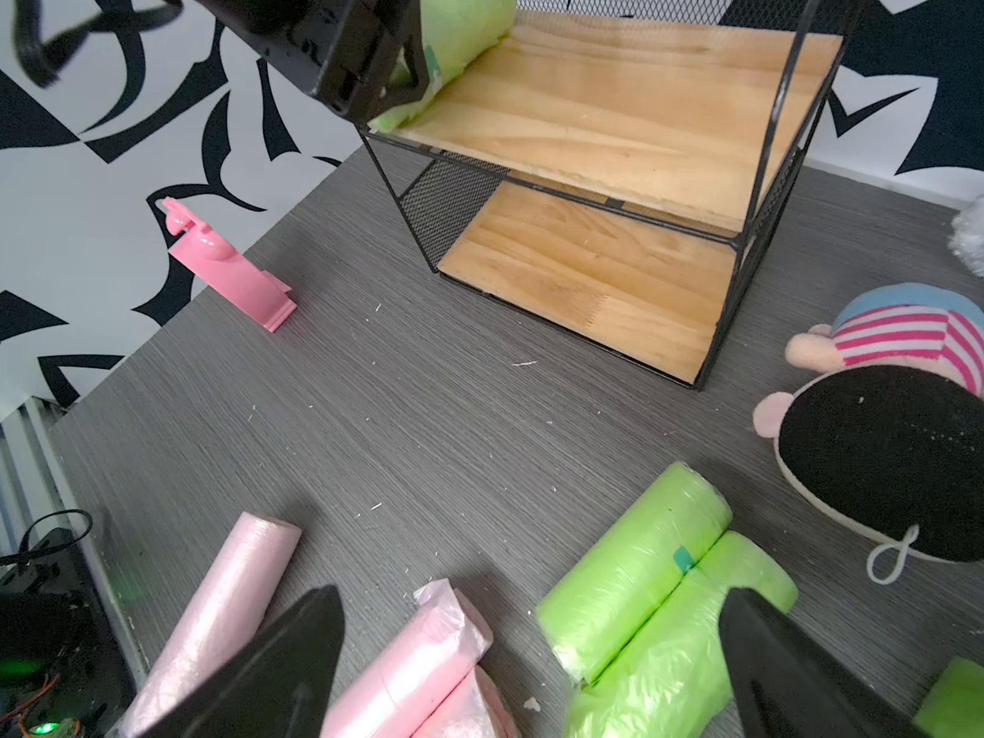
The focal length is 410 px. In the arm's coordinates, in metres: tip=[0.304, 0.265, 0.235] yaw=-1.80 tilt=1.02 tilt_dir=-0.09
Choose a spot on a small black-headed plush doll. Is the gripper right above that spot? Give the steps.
Small black-headed plush doll: pixel (909, 447)
Where the gripper would land: (604, 628)
Error right in the image ≈ 0.162 m
Error up in the image ≈ 0.073 m
Image right, in the arm's axes = (cos(yaw), sin(yaw)) = (cos(-1.80), sin(-1.80)) = (-0.227, -0.974)
Image up, in the arm's axes = (-sin(yaw), cos(yaw)) = (0.974, -0.227)
Move = error right × image right + error up × image up = 0.162 × (-0.227, -0.974) + 0.073 × (0.974, -0.227) = (0.034, -0.174) m
New position = tip + move = (0.304, 0.265) + (0.034, -0.174) = (0.338, 0.091) m
Distance to move = √(0.034² + (-0.174)²) = 0.177 m
Lined up (within 0.02 m)? 0.177 ≥ 0.02, so no
